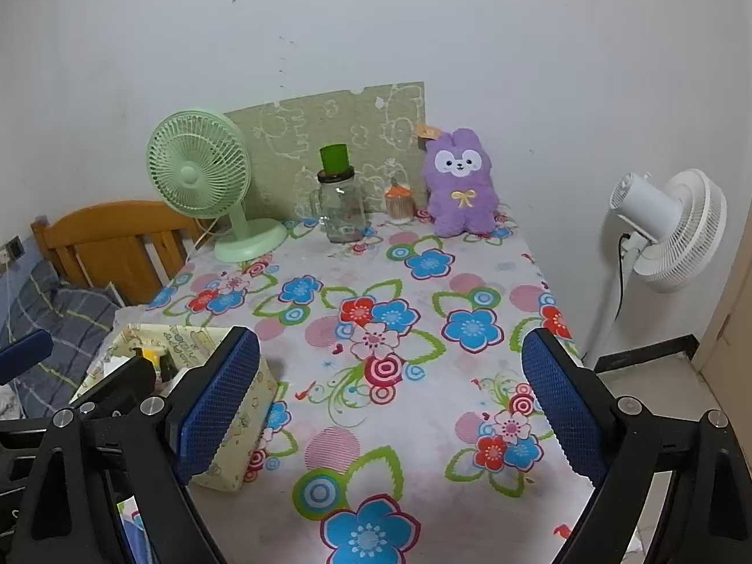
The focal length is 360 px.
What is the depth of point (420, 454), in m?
0.29
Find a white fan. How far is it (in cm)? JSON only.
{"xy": [678, 220], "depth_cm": 55.5}
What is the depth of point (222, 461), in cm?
24.0
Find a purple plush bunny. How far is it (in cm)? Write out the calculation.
Location: (457, 166)
Opposite edges: (429, 187), (491, 178)
Apparent size = √((491 - 429)² + (187 - 178)²) = 63 px
Physical size ≈ 12.2 cm
Depth = focal length · physical size / apparent size = 360 · 12.2 / 63 = 69.7 cm
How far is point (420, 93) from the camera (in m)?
0.69
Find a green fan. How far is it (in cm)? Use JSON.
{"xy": [199, 169], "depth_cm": 54.3}
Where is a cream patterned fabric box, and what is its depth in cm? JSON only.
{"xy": [189, 347], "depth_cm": 35.4}
